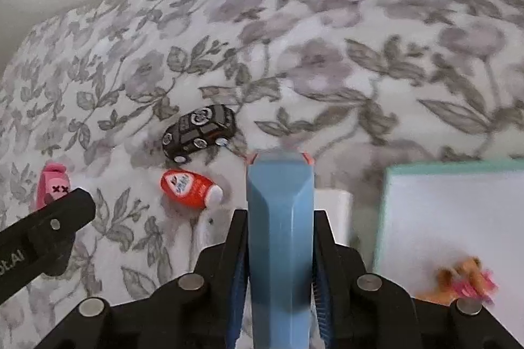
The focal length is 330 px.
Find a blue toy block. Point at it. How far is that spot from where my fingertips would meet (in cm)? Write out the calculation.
Where the fingertips would meet: at (278, 223), depth ≈ 12.9 cm
Blue toy block: at (279, 179), depth ≈ 8.8 cm
Forward = object depth - fingertip depth = 8.8 - 12.9 = -4.1 cm
Right of the fingertips ≈ 0.0 cm
Down from the fingertips ≈ -2.4 cm
Straight-line distance = √(forward² + right² + down²) = √((-4.1)² + 0.0² + (-2.4)²) = 4.8 cm
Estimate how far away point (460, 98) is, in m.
0.24
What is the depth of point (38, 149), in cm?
37.5
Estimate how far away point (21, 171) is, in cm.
36.7
